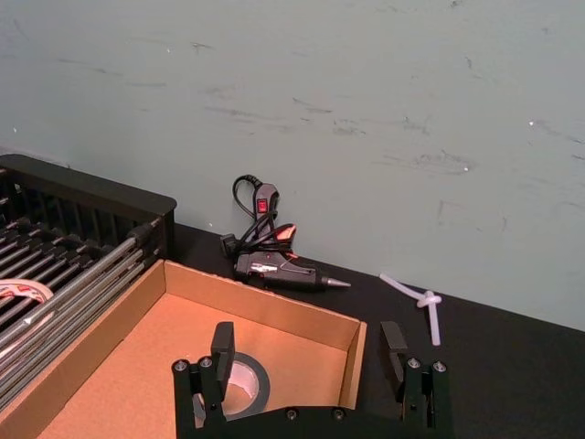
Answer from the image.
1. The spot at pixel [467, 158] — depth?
It's 330 millimetres away.
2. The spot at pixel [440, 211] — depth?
It's 362 millimetres away.
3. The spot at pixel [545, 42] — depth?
It's 272 millimetres away.
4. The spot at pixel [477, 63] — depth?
It's 291 millimetres away.
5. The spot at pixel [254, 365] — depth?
It's 276 millimetres away.
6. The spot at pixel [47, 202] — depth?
It's 380 millimetres away.
